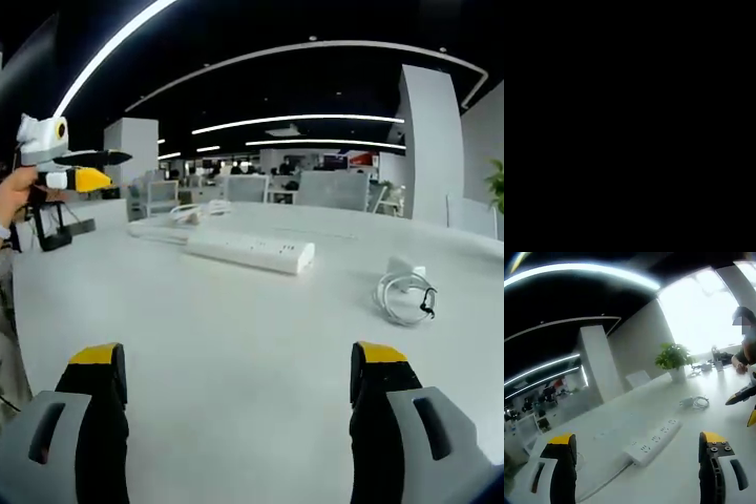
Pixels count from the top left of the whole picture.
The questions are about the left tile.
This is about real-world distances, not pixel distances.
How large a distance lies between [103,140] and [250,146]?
356.4 centimetres

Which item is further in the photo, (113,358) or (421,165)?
(421,165)

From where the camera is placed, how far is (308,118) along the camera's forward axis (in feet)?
12.55

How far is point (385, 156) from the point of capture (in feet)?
12.84

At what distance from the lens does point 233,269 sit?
31.0 centimetres

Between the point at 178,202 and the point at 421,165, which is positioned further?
the point at 178,202

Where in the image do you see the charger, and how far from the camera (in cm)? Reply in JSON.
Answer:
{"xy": [399, 268], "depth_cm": 23.8}

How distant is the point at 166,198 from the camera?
9.670 ft

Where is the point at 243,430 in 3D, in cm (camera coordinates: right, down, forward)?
(-0.3, 9.8, 9.3)

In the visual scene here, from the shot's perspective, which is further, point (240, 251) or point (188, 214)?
point (188, 214)

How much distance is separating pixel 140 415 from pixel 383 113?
4.77 m

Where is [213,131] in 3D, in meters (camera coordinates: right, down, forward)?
(-0.838, -2.731, 4.453)

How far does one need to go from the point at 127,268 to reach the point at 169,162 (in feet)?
16.88

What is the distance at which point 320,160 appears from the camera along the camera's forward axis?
433.4 centimetres

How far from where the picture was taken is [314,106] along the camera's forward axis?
3.45 meters

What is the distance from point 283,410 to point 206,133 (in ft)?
17.41

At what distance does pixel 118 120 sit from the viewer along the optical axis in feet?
11.43

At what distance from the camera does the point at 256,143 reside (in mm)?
4501
